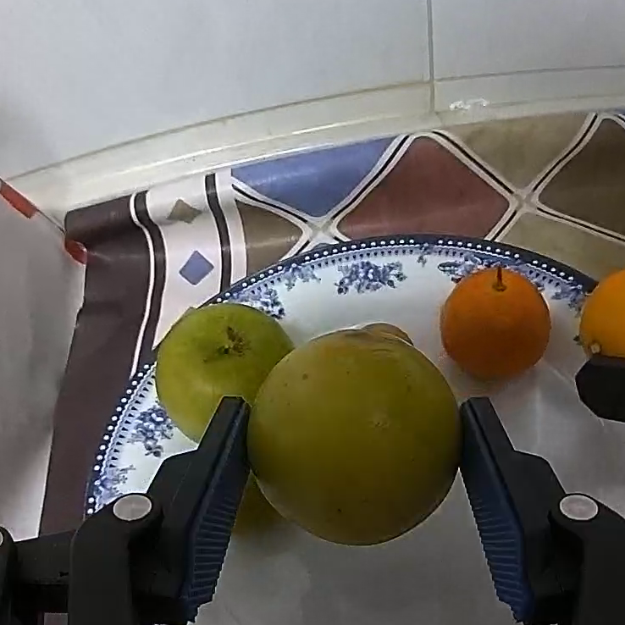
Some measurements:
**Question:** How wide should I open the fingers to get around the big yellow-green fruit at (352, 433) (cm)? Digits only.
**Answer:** 4.4

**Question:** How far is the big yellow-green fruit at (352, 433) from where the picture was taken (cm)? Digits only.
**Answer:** 9.3

